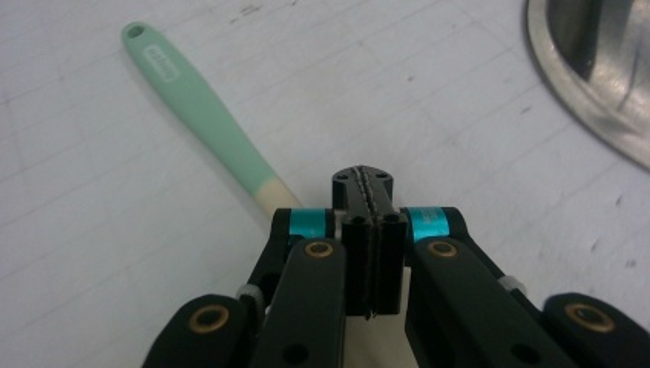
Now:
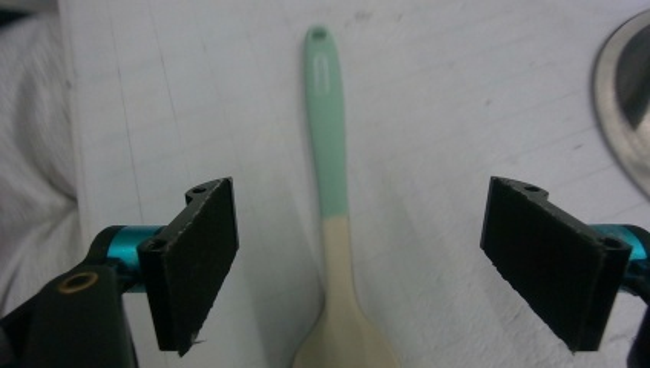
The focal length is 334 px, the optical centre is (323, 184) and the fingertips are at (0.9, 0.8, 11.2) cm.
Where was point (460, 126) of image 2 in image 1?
[382, 112]
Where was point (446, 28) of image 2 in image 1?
[349, 6]
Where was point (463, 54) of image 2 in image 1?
[373, 30]
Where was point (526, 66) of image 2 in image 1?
[447, 30]
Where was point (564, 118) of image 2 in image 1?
[503, 80]
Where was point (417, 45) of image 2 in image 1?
[318, 29]
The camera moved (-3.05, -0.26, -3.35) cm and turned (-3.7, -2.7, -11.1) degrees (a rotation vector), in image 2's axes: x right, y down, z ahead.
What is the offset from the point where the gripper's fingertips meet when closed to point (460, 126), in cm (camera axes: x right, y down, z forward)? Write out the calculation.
Same point in image 1: (382, 112)
Lens distortion: small
Without the rotation = (382, 112) rotated by (3.7, 2.7, 11.1) degrees = (415, 103)
Parallax in x = 415 - 460 = -45 px
Pixels from centre = 415 - 323 = 92 px
Depth = (focal length · move right - pixels from centre · move ahead) / parallax = (334 · (-3.05) - 92 · (-3.35)) / (-45) = (-1018.7 - (-308.2)) / (-45) = -710.5 / (-45) = 15.8 cm
Right of the camera = (x - centre x) · depth / focal length = (460 - 323) · 15.8 / 334 = 6.5 cm
Down from the camera = (y - centre y) · depth / focal length = (126 - 184) · 15.8 / 334 = -2.7 cm
From the fingertips = (right, down, depth) - fingertips = (6.5, -2.7, 15.8) - (0.9, 0.8, 11.2) = (5.6, -3.5, 4.6) cm
Between the fingers? no
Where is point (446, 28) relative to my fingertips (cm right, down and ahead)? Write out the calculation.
Same point in image 1: (349, 6)
Lens distortion: small
Without the rotation = (349, 6) rotated by (3.7, 2.7, 11.1) degrees = (404, -14)
Parallax in x = 404 - 446 = -42 px
Pixels from centre = 404 - 323 = 81 px
Depth = (focal length · move right - pixels from centre · move ahead) / parallax = (334 · (-3.05) - 81 · (-3.35)) / (-42) = (-1018.7 - (-271.35)) / (-42) = -747.35 / (-42) = 17.8 cm
Right of the camera = (x - centre x) · depth / focal length = (446 - 323) · 17.8 / 334 = 6.6 cm
Down from the camera = (y - centre y) · depth / focal length = (28 - 184) · 17.8 / 334 = -8.3 cm
From the fingertips = (right, down, depth) - fingertips = (6.6, -8.3, 17.8) - (0.9, 0.8, 11.2) = (5.7, -9.1, 6.6) cm
Between the fingers? no
